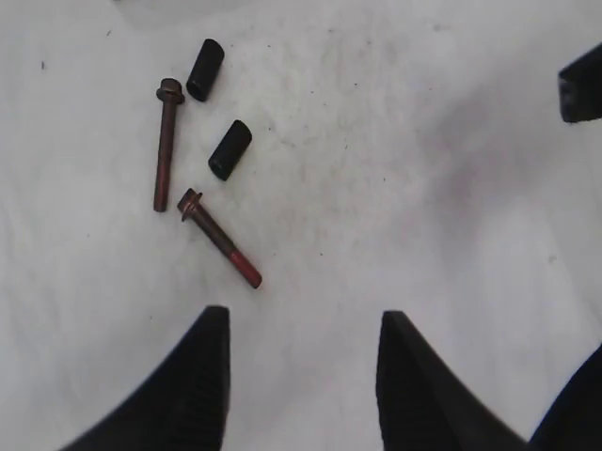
Is the surface at (178, 141) more than 10 cm from where the picture was taken? Return a boolean.
True
Which has the larger distance to the camera, the surface at (41, 365) or the surface at (448, 88)?
The surface at (448, 88)
Is the surface at (546, 181) nearer the camera than the surface at (356, 303), or is it the reverse?
The surface at (356, 303)
Give me the range from the camera to the surface at (507, 92). In cm, please.
39.9 cm
Checking: how far is the surface at (487, 58) from my camera right now? In cm, please.
40.1 cm
How far would I have to move to get from the surface at (356, 303) to the surface at (41, 365) in a straight line? In cm, please.
18.5 cm
Could you tell me how far apart the surface at (546, 181) and the surface at (178, 141) really are? In cm, please.
30.0 cm
